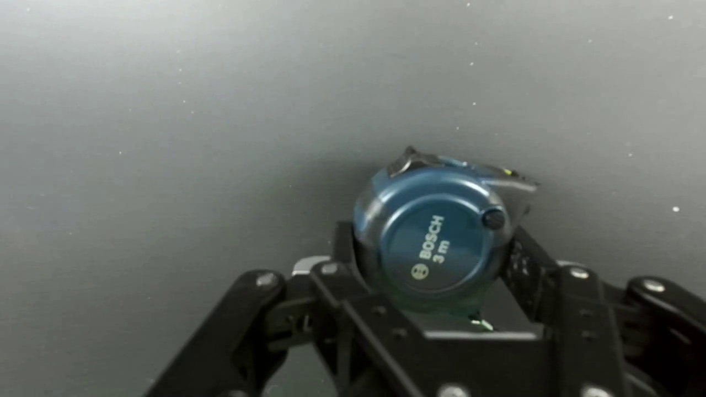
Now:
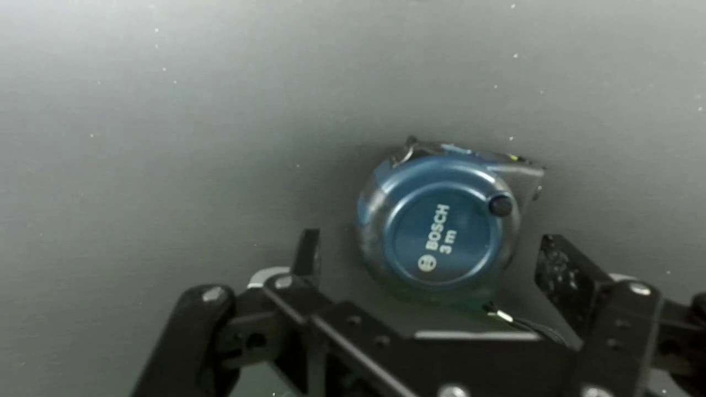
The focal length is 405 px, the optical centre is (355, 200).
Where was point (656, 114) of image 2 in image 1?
[594, 138]
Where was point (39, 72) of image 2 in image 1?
[83, 91]
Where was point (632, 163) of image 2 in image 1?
[575, 179]
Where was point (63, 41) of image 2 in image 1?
[103, 67]
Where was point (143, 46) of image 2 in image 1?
[167, 72]
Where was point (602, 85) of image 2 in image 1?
[546, 112]
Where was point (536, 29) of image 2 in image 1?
[489, 65]
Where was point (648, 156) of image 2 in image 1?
[588, 173]
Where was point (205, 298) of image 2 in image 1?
on the gripper
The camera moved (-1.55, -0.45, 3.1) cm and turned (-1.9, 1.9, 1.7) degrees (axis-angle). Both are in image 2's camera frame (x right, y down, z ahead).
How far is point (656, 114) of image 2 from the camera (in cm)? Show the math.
Match in image 1: (594, 138)
Lens distortion: small
Corrected for the turn = (594, 138) rotated by (1.9, -1.9, -1.7) degrees = (575, 119)
Shift in x = 575 − 656 = -81 px
Pixels from centre = 575 − 355 = 220 px
Depth = (focal length × move right − pixels from centre × move ahead) ÷ shift = (405 × (-1.55) − 220 × 3.1) ÷ (-81) = (-627.75 − 682) ÷ (-81) = -1309.75 ÷ (-81) = 16.2 cm
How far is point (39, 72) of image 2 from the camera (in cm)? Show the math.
Match in image 1: (83, 91)
Lens distortion: small
Corrected for the turn = (83, 91) rotated by (1.9, -1.9, -1.7) degrees = (57, 82)
Shift in x = 57 − 39 = 18 px
Pixels from centre = 57 − 355 = -298 px
Depth = (focal length × move right − pixels from centre × move ahead) ÷ shift = (405 × (-1.55) − (-298) × 3.1) ÷ 18 = (-627.75 − (-923.8)) ÷ 18 = 296.05 ÷ 18 = 16.4 cm
